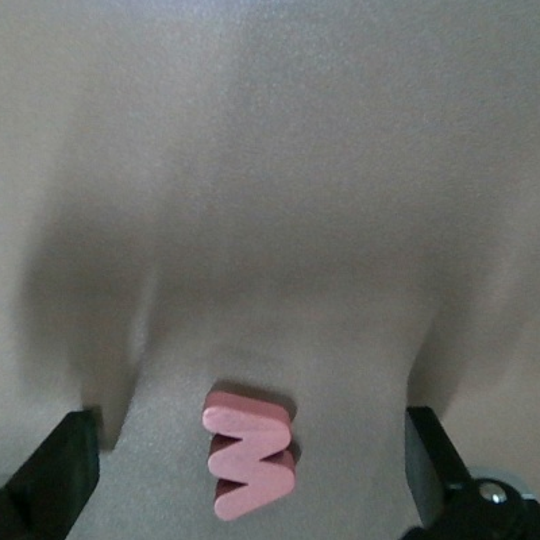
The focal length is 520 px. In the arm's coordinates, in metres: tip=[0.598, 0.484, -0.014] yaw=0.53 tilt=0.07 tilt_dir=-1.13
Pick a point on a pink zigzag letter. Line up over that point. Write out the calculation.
Pink zigzag letter: at (254, 432)
Where the gripper would land: (251, 416)
Gap right in the picture: about 0.002 m
Gap up in the picture: about 0.007 m, after correcting for the viewing angle (in raw pixels, the point is below the landing spot)
Picture right, in the arm's axes = (cos(yaw), sin(yaw)) = (cos(0.53), sin(0.53)) = (0.863, 0.506)
Picture up, in the arm's axes = (-sin(yaw), cos(yaw)) = (-0.506, 0.863)
Move = gap right * picture right + gap up * picture up = 0.002 * (0.863, 0.506) + 0.007 * (-0.506, 0.863) = (-0.002, 0.007) m
Goal = tip + move = (0.598, 0.484) + (-0.002, 0.007) = (0.596, 0.491) m
Length of the move = sqrt((-0.002)^2 + 0.007^2) = 0.007 m
Already lined up (within 0.02 m)? 0.007 < 0.02, so yes
